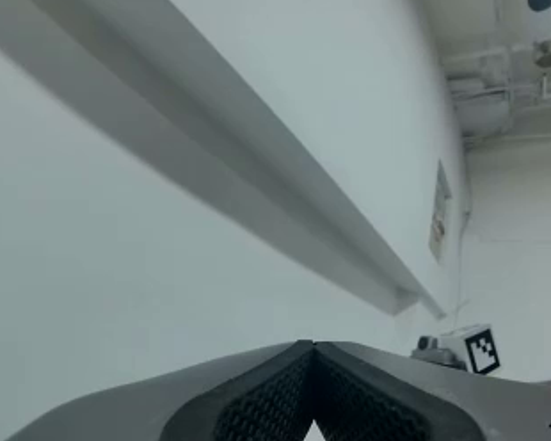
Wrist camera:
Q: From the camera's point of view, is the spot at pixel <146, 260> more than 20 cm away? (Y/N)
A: Y
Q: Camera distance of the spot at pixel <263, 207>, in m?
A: Approx. 0.669 m
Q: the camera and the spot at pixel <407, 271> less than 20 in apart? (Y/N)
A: N
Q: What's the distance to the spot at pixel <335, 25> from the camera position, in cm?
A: Approx. 60.5 cm
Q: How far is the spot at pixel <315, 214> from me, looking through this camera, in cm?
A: Approx. 81.3 cm
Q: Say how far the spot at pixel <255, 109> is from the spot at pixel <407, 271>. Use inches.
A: Approx. 36.1 in
